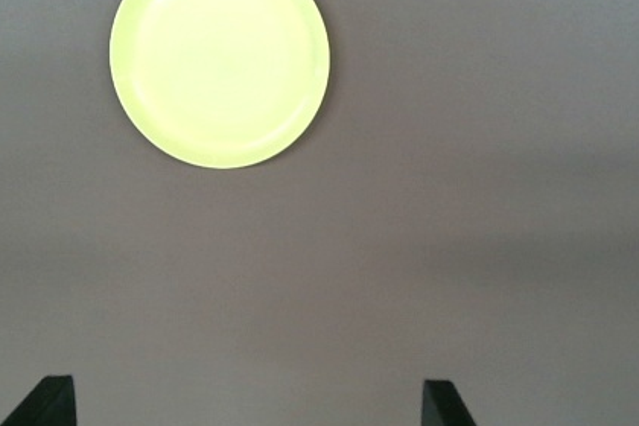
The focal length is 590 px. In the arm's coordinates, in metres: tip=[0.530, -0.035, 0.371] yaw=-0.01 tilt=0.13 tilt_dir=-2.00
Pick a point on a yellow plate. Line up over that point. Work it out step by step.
Yellow plate: at (218, 32)
Where the gripper would land: (299, 152)
Offset right in the picture ≈ -0.067 m
Offset up in the picture ≈ 0.104 m
Picture right, in the arm's axes = (cos(yaw), sin(yaw)) = (cos(-0.01), sin(-0.01)) = (1.000, -0.010)
Picture up, in the arm's axes = (-sin(yaw), cos(yaw)) = (0.010, 1.000)
Move = offset right * picture right + offset up * picture up = -0.067 * (1.000, -0.010) + 0.104 * (0.010, 1.000) = (-0.066, 0.105) m
Goal = tip + move = (0.530, -0.035) + (-0.066, 0.105) = (0.464, 0.070) m
Length of the move = sqrt((-0.066)^2 + 0.105^2) = 0.124 m
Lined up to begin with (within 0.02 m)? 0.124 >= 0.02, so no
